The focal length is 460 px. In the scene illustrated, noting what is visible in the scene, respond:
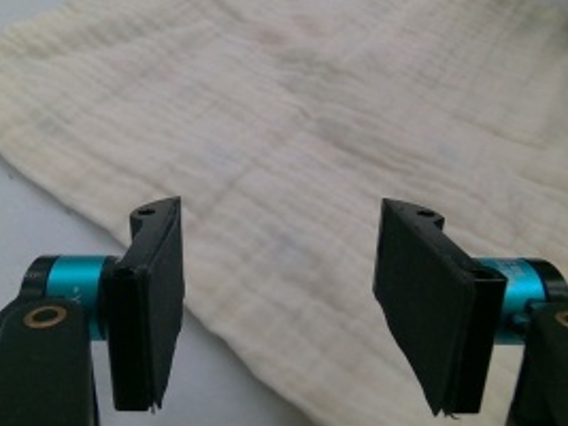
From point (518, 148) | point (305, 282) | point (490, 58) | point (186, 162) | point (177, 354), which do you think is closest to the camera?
point (177, 354)

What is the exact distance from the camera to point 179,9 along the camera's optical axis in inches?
10.09

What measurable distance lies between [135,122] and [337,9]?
0.147 m

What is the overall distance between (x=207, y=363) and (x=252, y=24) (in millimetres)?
189

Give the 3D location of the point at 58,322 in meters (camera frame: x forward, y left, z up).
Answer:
(0.064, 0.033, -0.016)

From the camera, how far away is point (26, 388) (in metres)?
0.052

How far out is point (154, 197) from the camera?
0.173 m

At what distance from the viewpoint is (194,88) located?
0.216 m

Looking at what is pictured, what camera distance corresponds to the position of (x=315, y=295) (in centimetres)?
15.8

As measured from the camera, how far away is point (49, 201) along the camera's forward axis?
16.6 centimetres

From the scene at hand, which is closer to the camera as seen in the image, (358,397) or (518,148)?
(358,397)

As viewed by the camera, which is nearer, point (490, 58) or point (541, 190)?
point (541, 190)

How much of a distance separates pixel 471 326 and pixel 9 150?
0.181m

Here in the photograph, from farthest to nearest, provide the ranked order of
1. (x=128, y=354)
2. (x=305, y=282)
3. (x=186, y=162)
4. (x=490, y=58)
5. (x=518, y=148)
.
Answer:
(x=490, y=58) → (x=518, y=148) → (x=186, y=162) → (x=305, y=282) → (x=128, y=354)

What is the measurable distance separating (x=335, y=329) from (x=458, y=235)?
0.212 feet

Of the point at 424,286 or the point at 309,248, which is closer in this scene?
the point at 424,286

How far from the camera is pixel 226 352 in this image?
0.142 m

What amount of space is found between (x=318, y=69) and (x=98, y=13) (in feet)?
0.409

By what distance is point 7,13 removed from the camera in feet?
0.771

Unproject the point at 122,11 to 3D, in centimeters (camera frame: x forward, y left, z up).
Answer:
(24.8, 9.0, 11.2)

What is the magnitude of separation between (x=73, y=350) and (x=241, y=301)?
3.75 inches

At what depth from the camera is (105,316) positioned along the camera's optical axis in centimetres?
7.4

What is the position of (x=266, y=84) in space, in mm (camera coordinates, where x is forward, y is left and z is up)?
(223, 9, 62)
